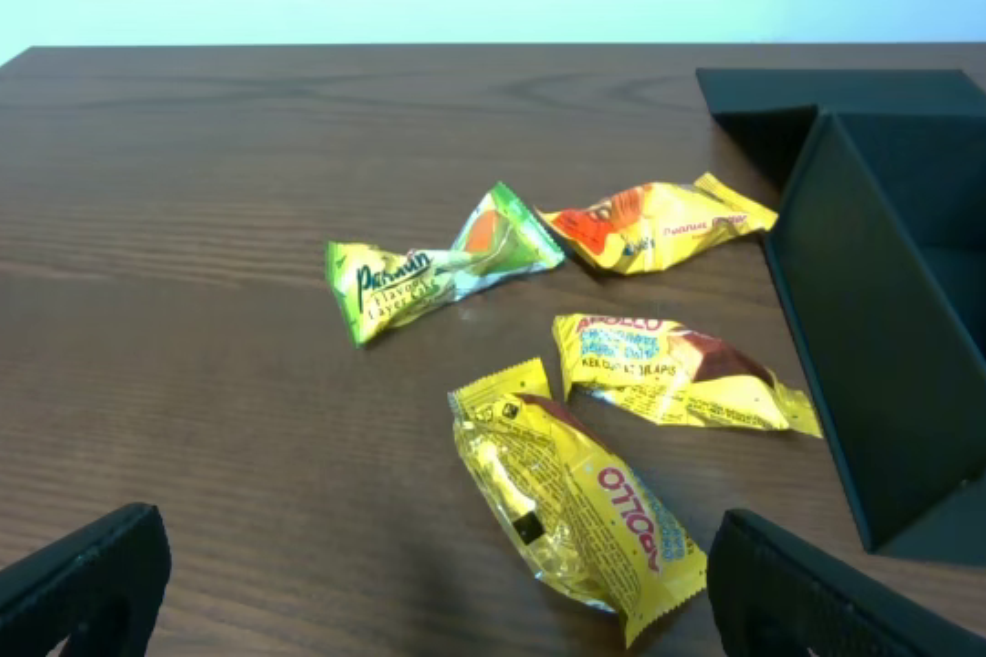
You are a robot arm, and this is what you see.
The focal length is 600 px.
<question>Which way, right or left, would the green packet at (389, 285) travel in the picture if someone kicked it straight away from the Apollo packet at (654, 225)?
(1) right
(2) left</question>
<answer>2</answer>
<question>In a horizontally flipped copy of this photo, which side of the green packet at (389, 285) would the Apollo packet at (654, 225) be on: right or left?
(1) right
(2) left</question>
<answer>2</answer>
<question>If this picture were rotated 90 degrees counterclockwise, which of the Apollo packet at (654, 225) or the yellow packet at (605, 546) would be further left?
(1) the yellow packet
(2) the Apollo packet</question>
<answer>2</answer>
